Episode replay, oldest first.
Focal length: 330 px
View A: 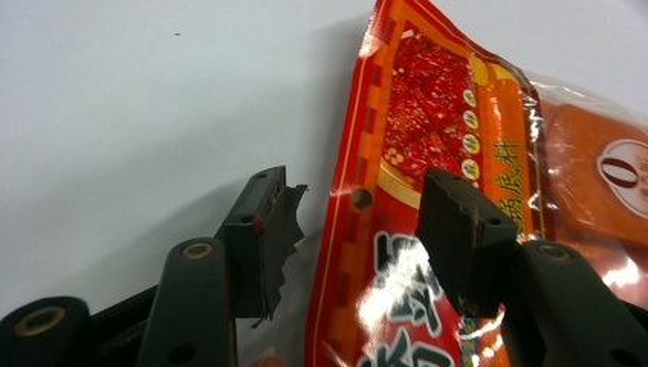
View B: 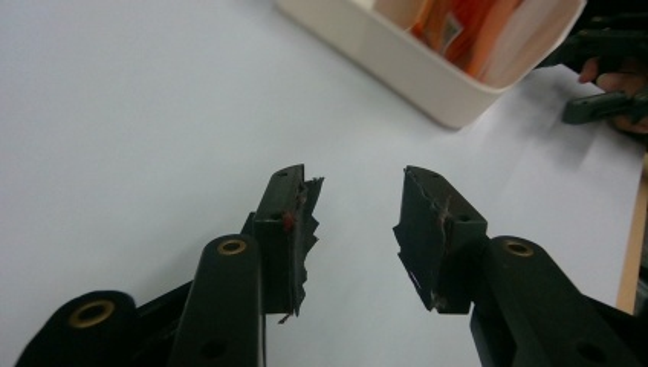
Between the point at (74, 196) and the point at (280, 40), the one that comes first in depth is the point at (74, 196).
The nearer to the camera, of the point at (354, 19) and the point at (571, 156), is the point at (354, 19).
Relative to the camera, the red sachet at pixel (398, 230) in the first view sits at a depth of 12 centimetres.
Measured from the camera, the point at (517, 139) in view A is 14 centimetres away.
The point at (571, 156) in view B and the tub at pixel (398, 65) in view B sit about 18 centimetres from each other.
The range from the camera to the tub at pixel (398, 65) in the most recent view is 26 centimetres.
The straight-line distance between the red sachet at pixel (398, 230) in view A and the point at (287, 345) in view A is 5 centimetres.
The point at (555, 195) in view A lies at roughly 13 centimetres from the camera.
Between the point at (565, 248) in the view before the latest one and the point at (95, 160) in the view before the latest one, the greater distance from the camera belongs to the point at (95, 160) in the view before the latest one.
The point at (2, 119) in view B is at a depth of 18 centimetres.
